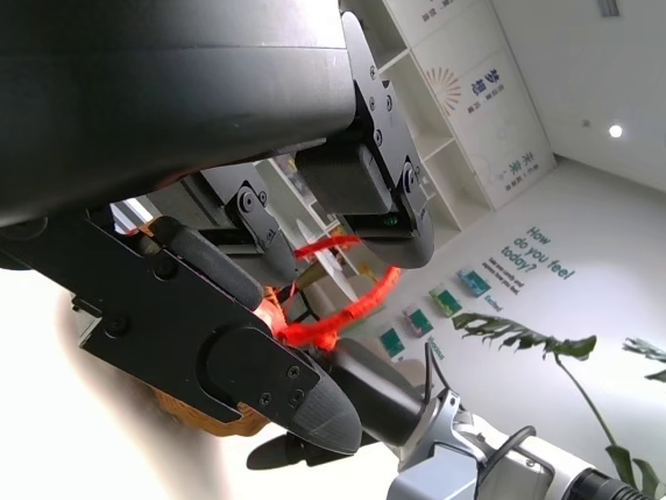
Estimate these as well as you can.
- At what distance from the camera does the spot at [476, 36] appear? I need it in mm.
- Approximately 3429 mm
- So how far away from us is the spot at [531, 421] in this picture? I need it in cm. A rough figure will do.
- Approximately 256 cm
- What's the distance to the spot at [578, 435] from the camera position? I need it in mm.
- Approximately 2348 mm
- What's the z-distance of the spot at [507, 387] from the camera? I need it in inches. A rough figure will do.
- Approximately 110 in
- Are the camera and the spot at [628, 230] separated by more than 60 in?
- Yes
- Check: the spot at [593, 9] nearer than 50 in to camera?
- No
